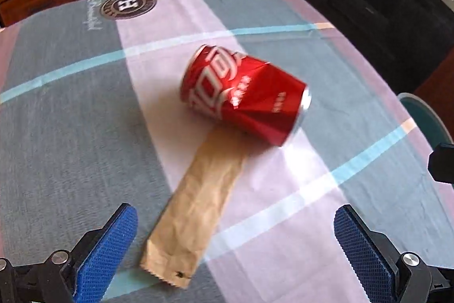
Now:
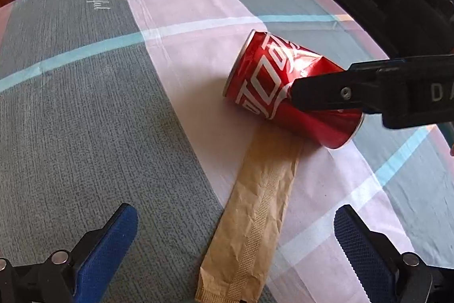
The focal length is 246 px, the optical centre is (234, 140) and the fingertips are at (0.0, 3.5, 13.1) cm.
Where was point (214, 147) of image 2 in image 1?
[172, 144]
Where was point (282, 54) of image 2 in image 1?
[225, 63]
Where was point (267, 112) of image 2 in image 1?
[214, 114]
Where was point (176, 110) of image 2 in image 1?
[145, 114]
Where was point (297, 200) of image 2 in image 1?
[242, 192]
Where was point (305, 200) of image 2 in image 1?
[250, 192]
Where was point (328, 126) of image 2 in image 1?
[269, 127]
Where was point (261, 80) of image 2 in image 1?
[204, 87]
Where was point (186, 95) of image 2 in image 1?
[155, 101]
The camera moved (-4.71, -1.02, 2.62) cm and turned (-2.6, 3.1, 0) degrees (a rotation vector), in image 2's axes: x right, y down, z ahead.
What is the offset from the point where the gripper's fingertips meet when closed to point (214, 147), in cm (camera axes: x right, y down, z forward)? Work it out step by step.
Match in image 1: (172, 144)
Lens distortion: small
Corrected for the turn = (172, 144) rotated by (2.6, -3.1, 0) degrees = (158, 133)
Disparity in x = 158 - 214 = -56 px
Pixels from centre = 158 - 234 = -76 px
Depth = (focal length * move right - pixels from centre * move ahead) / disparity = (246 * (-4.71) - (-76) * 2.62) / (-56) = (-1158.66 - (-199.12)) / (-56) = -959.54 / (-56) = 17.1 cm
Right of the camera = (x - centre x) * depth / focal length = (214 - 234) * 17.1 / 246 = -1.4 cm
Down from the camera = (y - centre y) * depth / focal length = (147 - 140) * 17.1 / 246 = 0.5 cm
From the fingertips = (right, down, depth) - fingertips = (-1.4, 0.5, 17.1) - (0.0, 3.5, 13.1) = (-1.4, -3.0, 4.0) cm
Is that point where the fingertips would close? no
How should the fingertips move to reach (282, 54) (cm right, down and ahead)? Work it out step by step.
Match in image 1: (225, 63)
Lens distortion: small
Corrected for the turn = (225, 63) rotated by (2.6, -3.1, 0) degrees = (211, 50)
Disparity in x = 211 - 282 = -71 px
Pixels from centre = 211 - 234 = -23 px
Depth = (focal length * move right - pixels from centre * move ahead) / disparity = (246 * (-4.71) - (-23) * 2.62) / (-71) = (-1158.66 - (-60.26)) / (-71) = -1098.4 / (-71) = 15.5 cm
Right of the camera: about 3.2 cm
Down from the camera: about -5.7 cm
From the fingertips = (right, down, depth) - fingertips = (3.2, -5.7, 15.5) - (0.0, 3.5, 13.1) = (3.2, -9.2, 2.4) cm
Is that point where the fingertips would close? no
